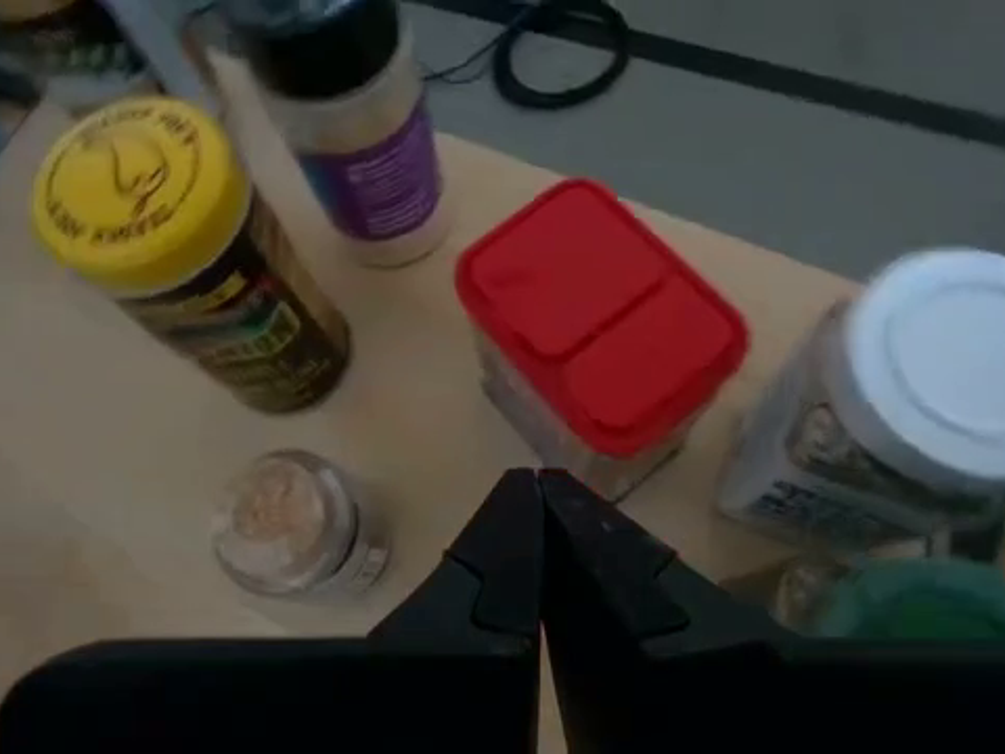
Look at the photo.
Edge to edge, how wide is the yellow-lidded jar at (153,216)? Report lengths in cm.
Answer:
Roughly 4.5 centimeters.
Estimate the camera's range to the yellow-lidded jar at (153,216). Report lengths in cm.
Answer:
It's roughly 14.8 centimeters from the lens.
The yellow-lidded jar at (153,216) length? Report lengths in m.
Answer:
0.105 meters end to end.
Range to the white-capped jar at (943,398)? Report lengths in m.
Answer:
0.117 meters.
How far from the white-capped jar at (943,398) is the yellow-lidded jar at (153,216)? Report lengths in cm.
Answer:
Just about 16.0 centimeters.
